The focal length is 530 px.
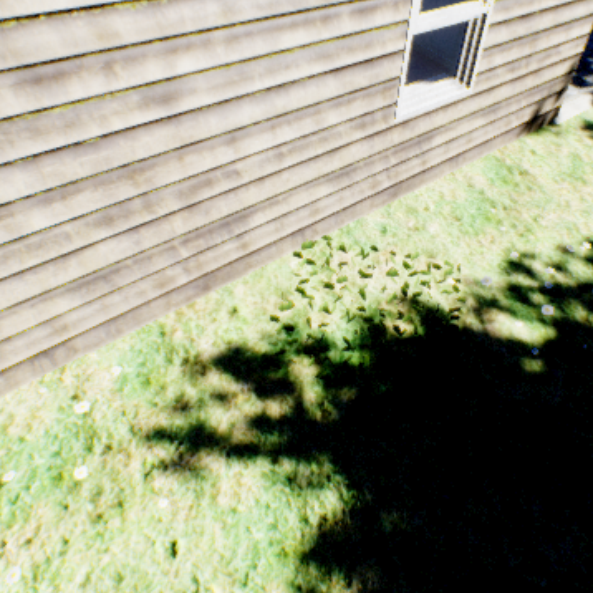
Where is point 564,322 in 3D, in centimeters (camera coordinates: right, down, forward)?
(223, 21, 420)

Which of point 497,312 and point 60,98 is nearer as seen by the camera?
point 60,98

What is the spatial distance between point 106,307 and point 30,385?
686 mm

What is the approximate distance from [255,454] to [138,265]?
1.47 metres

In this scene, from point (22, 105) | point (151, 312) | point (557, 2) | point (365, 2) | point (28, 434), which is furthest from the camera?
point (557, 2)

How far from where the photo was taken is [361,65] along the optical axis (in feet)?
12.2

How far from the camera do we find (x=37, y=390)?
393 cm

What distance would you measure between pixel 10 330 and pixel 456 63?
20.5 feet

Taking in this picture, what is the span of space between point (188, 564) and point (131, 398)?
1.12 meters

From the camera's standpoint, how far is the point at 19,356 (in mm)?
3762

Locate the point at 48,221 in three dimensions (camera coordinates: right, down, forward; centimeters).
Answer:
(-136, -45, 320)

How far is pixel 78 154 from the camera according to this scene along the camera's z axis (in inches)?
119

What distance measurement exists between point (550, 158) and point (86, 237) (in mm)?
4968

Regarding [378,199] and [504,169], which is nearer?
[378,199]

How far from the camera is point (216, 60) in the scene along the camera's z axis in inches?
120

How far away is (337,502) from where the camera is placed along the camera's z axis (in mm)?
3395

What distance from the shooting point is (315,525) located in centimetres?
332

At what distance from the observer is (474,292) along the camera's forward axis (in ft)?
14.5

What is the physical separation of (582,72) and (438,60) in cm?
231

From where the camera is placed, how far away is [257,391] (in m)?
3.88

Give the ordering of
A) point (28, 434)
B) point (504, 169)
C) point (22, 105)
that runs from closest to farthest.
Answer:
point (22, 105), point (28, 434), point (504, 169)

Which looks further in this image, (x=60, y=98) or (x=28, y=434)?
(x=28, y=434)

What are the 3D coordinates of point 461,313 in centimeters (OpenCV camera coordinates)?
(137, 13, 427)
